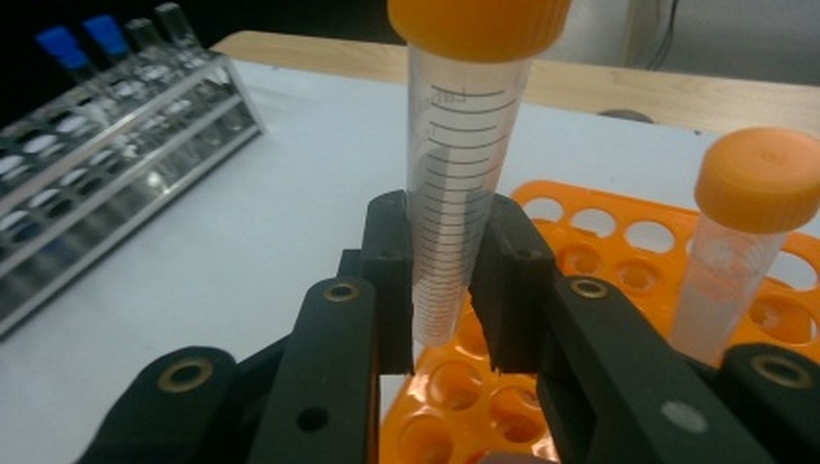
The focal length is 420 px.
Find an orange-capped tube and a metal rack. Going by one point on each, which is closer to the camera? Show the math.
Orange-capped tube: pixel (759, 178), depth: about 8.0 cm
Metal rack: pixel (103, 176), depth: about 29.2 cm
Comparison: 8.0 < 29.2
Closer: orange-capped tube
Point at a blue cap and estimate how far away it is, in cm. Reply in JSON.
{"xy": [55, 37], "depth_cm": 25.4}
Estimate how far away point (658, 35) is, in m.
1.363
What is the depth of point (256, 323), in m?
0.241
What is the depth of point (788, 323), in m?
0.140
